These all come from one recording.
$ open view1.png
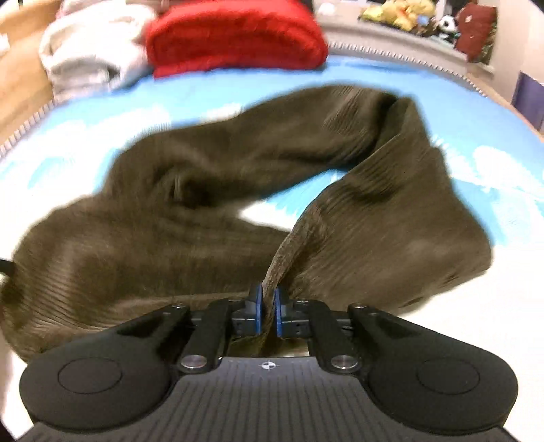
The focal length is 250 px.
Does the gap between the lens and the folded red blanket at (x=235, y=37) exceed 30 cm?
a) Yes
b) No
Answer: a)
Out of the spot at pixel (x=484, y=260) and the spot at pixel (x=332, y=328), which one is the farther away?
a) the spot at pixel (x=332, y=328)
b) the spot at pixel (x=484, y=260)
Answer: b)
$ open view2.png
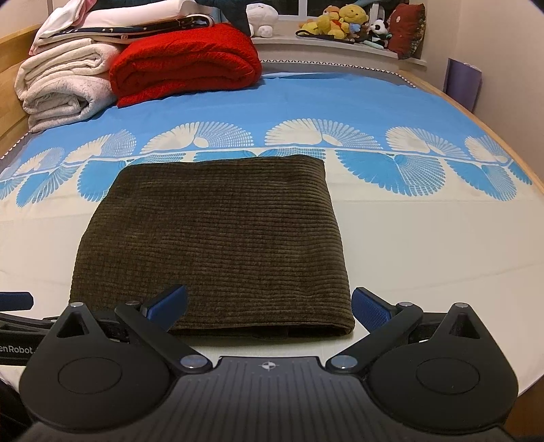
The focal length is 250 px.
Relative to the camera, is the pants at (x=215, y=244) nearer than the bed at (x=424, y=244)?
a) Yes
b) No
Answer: a)
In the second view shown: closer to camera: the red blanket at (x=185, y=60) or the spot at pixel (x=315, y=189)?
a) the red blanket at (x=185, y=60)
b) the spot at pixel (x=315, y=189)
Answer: b)
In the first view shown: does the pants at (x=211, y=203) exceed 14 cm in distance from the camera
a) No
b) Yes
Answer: b)
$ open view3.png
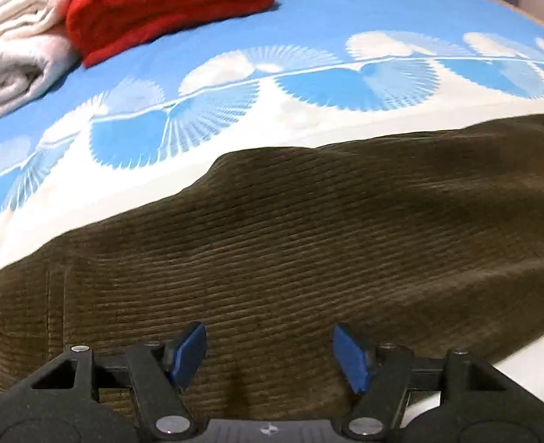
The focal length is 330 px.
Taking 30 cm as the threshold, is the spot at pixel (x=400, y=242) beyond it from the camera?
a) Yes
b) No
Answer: b)
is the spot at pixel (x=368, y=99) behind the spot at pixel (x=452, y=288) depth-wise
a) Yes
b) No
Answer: a)
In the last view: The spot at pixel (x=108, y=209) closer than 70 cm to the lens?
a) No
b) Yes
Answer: b)
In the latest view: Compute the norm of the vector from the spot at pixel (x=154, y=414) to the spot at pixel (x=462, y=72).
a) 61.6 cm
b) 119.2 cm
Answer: a)
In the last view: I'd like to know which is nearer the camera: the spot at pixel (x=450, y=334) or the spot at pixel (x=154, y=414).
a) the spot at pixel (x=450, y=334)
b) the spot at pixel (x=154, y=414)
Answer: b)
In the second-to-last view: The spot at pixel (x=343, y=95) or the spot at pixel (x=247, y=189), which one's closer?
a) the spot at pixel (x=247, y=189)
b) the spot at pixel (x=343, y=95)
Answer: a)
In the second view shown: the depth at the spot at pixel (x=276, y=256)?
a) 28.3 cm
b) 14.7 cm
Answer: a)
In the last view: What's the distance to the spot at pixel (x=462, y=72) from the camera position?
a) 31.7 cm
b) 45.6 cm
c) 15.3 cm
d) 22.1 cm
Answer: b)
